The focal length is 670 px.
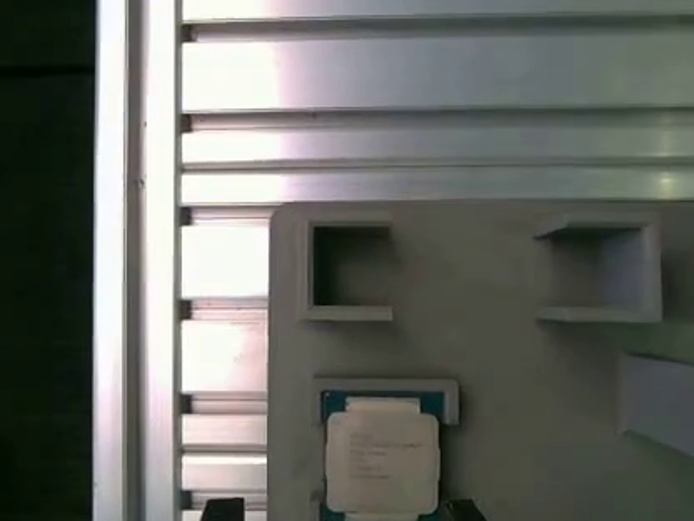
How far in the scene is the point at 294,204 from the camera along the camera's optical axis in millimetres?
276

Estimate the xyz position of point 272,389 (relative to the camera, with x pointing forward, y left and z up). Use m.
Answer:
(0.269, 0.031, -0.053)

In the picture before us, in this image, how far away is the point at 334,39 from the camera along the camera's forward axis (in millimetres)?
286

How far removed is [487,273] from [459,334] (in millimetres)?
28

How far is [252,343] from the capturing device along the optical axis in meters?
0.278

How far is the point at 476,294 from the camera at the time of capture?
0.899 feet

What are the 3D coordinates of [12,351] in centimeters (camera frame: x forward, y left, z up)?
(108.8, 57.0, -15.5)

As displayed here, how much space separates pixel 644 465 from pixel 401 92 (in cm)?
18.2

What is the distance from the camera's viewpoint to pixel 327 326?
0.272m

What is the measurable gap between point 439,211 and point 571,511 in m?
0.132

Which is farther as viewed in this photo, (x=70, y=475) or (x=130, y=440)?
(x=70, y=475)

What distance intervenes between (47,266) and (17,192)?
5.46 inches

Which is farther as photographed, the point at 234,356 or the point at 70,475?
the point at 70,475

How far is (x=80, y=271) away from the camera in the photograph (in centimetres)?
109.8

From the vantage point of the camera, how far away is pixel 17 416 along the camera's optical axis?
108.1 cm

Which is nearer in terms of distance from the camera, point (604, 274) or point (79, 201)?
point (604, 274)

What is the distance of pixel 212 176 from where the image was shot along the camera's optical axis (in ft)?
0.923

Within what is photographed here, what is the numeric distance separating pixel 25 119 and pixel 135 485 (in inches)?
39.90

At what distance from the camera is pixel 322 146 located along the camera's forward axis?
283mm

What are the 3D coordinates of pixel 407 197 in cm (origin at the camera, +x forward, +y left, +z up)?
(28.2, -2.5, 2.6)

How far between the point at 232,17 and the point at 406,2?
75 mm
